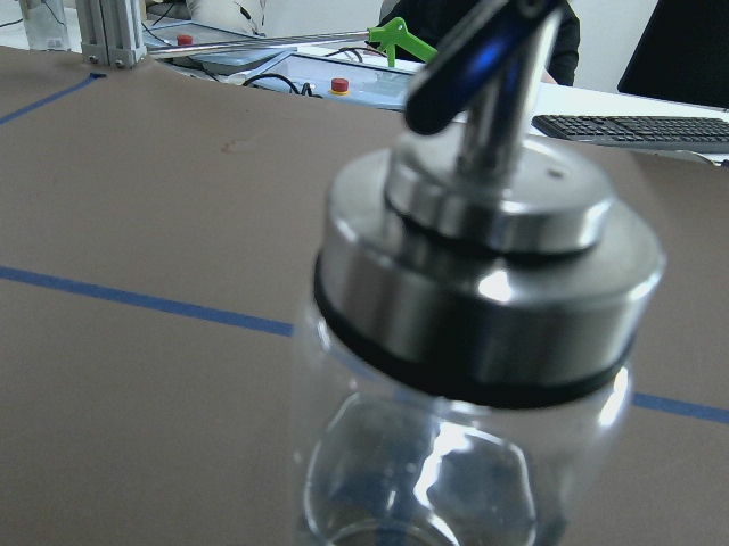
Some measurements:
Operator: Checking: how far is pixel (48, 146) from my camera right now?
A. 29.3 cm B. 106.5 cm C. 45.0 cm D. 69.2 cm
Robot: C. 45.0 cm
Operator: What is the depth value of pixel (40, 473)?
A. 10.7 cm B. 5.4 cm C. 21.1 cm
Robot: C. 21.1 cm
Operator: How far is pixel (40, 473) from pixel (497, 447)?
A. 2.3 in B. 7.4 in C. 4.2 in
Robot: B. 7.4 in
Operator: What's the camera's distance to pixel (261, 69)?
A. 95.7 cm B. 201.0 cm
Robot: A. 95.7 cm
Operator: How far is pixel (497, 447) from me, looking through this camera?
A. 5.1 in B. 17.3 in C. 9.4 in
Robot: A. 5.1 in
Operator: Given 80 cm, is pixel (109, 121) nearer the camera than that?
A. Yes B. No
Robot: A. Yes
